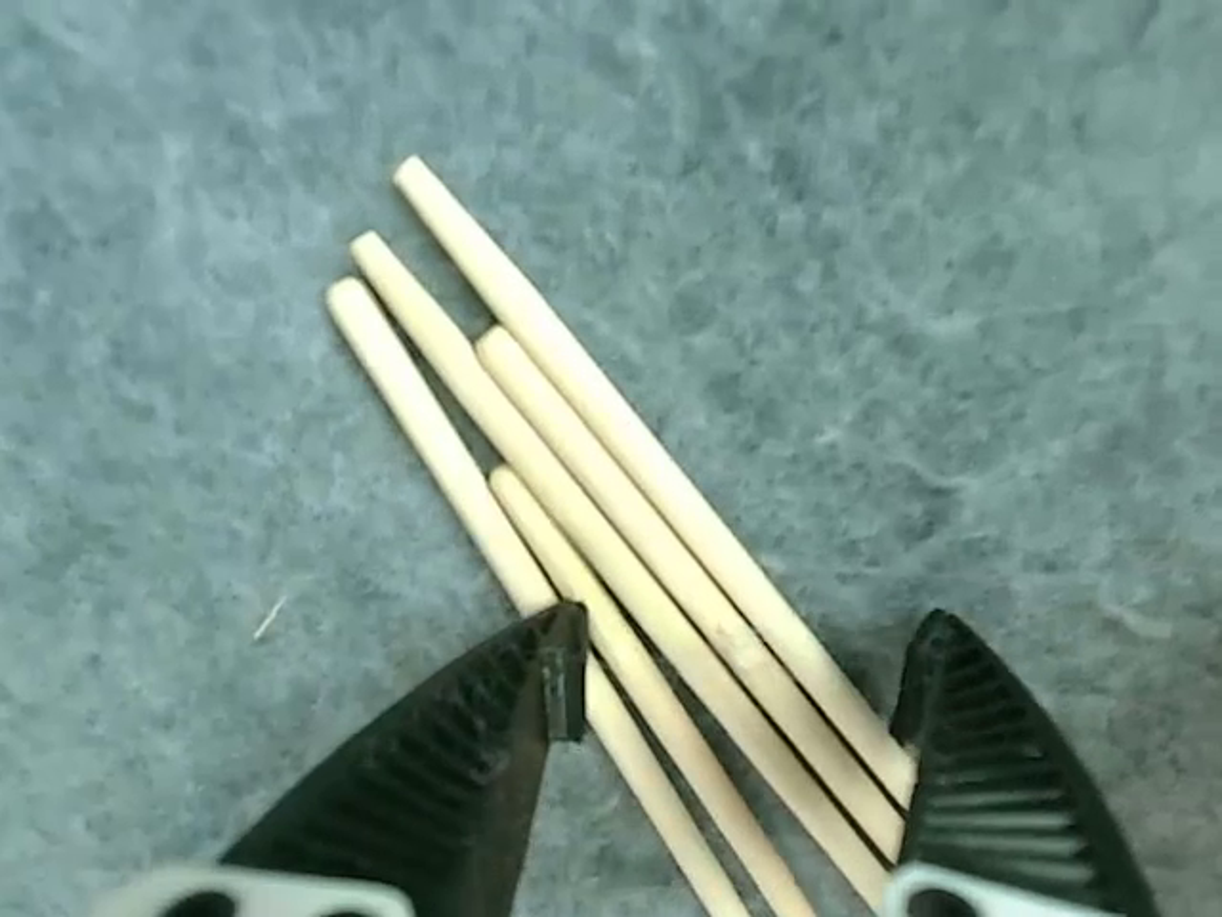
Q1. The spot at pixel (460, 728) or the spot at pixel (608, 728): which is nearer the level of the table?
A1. the spot at pixel (608, 728)

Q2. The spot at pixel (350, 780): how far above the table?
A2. roughly 3.8 cm

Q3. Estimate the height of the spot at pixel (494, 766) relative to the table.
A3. roughly 3.4 cm

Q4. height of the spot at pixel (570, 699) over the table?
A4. roughly 1.6 cm

